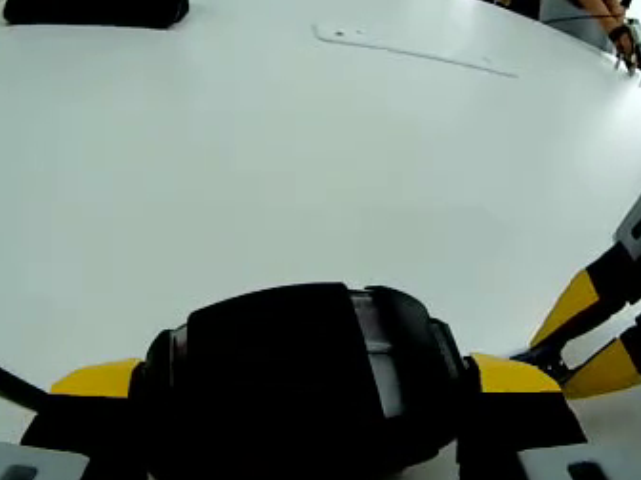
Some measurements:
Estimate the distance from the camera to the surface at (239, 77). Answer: The depth is 32.5 cm.
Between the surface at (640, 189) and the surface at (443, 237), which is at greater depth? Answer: It would be the surface at (640, 189).
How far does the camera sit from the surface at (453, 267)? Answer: It's about 22.8 cm away.
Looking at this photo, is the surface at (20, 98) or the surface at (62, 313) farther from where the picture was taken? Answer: The surface at (20, 98), it's more distant.
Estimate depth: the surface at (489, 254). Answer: It's 24.2 cm away.
